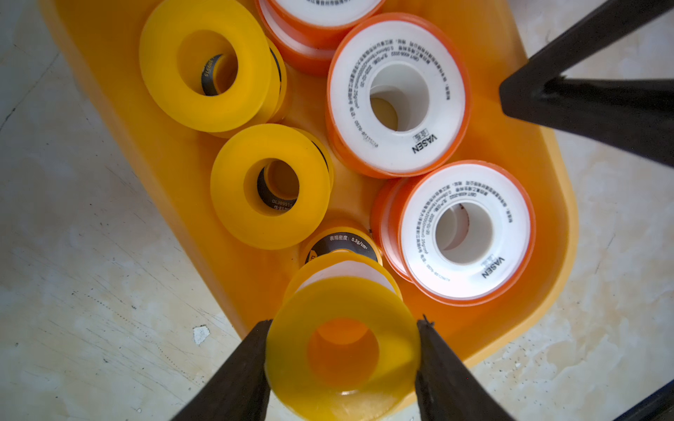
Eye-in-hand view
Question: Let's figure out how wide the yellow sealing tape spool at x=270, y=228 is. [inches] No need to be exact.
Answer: around 2 inches

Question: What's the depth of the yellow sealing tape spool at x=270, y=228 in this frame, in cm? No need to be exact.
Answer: around 12 centimetres

